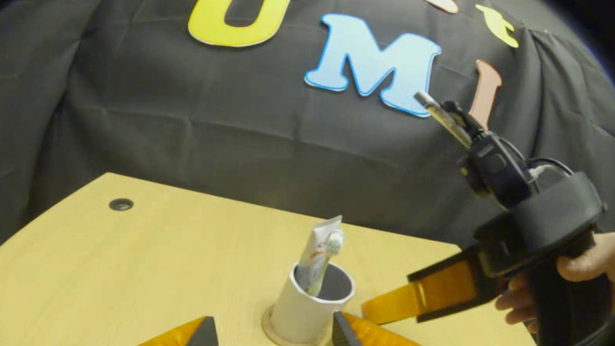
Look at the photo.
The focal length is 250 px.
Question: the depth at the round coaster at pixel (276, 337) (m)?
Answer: Around 0.271 metres.

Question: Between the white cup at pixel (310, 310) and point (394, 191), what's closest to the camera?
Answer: The white cup at pixel (310, 310).

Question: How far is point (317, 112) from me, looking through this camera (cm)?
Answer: Around 74.3 centimetres.

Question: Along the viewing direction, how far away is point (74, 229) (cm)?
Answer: Around 32.2 centimetres.

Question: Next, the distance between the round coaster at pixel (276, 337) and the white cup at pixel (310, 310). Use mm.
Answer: Around 96 millimetres.

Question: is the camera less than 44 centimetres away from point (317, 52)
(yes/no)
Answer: No.

